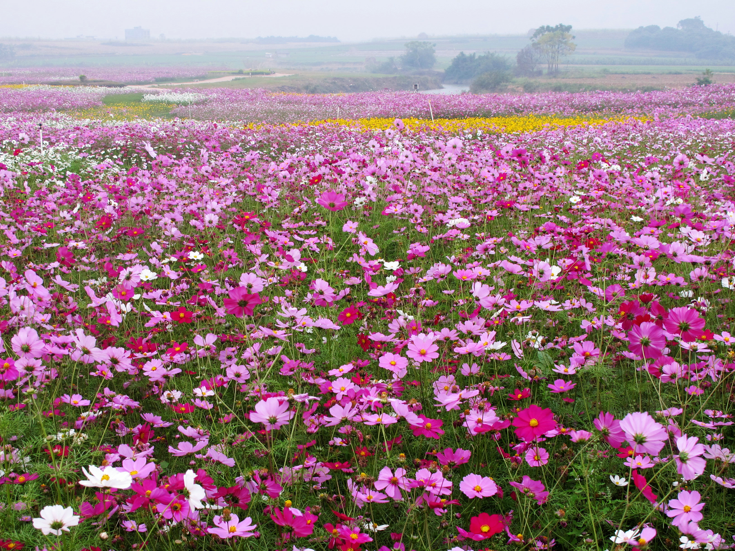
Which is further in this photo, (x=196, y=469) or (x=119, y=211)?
(x=119, y=211)

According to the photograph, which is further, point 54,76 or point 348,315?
point 54,76

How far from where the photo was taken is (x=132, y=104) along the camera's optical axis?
2182cm

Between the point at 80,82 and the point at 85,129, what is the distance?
100 ft

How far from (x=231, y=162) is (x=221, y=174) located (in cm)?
29

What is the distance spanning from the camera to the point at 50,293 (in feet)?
7.83

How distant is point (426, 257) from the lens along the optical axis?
11.6ft

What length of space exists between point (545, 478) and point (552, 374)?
22.7 inches

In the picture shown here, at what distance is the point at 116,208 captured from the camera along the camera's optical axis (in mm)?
3957

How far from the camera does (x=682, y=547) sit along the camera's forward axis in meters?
1.12

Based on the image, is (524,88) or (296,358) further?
(524,88)

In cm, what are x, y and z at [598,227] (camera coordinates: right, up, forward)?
(146, 30, 312)

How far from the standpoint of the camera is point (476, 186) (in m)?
4.58

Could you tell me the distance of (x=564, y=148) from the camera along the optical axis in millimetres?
6376

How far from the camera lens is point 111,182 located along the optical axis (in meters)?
5.27

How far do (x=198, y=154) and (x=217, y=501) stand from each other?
265 inches

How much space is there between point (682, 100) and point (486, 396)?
20996 millimetres

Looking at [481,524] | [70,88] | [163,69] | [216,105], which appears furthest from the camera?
[163,69]

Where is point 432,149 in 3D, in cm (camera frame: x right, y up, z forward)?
(76, 148, 573)

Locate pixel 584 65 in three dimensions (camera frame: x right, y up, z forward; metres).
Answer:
(32.26, 31.32, 73.35)

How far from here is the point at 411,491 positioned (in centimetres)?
132

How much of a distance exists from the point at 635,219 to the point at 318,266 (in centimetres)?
201

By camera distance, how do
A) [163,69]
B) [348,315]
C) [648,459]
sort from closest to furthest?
[648,459], [348,315], [163,69]
